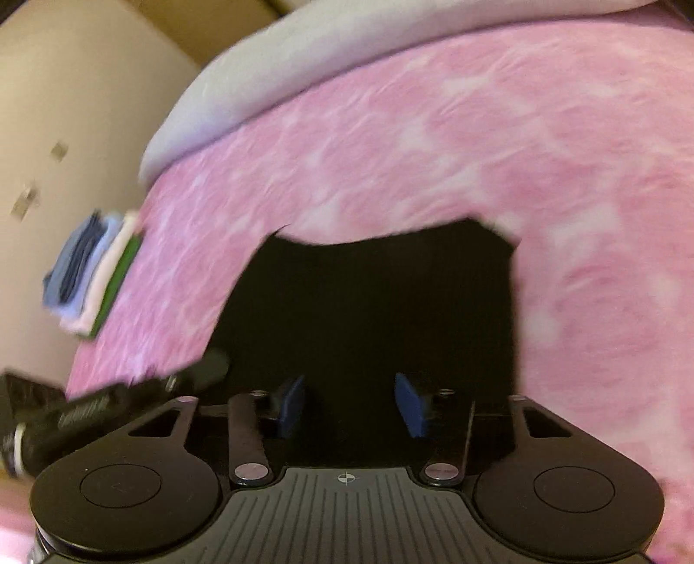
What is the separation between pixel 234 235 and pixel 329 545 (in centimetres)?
46.5

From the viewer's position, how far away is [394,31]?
16.91 inches

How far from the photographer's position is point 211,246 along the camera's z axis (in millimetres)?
480

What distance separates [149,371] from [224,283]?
0.612 ft

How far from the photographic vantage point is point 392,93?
0.413m

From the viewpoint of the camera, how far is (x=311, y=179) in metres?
0.414

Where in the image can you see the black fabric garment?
[373, 304]

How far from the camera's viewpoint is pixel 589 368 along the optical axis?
153 millimetres

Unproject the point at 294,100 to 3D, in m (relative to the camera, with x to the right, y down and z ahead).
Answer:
(-0.100, -0.433, 0.592)

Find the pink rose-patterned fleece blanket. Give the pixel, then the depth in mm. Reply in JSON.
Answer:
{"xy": [434, 152], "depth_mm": 321}

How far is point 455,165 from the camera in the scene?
0.296 meters

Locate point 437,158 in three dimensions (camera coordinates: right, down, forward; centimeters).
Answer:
(10.5, -15.5, 31.4)

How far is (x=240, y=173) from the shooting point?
555mm

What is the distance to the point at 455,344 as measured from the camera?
0.585 ft

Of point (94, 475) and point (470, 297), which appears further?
point (470, 297)

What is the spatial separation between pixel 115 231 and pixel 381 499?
2.810 feet

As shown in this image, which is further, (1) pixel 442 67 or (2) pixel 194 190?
(2) pixel 194 190

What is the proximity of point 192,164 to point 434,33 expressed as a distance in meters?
0.700

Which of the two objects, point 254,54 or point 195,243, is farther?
point 254,54
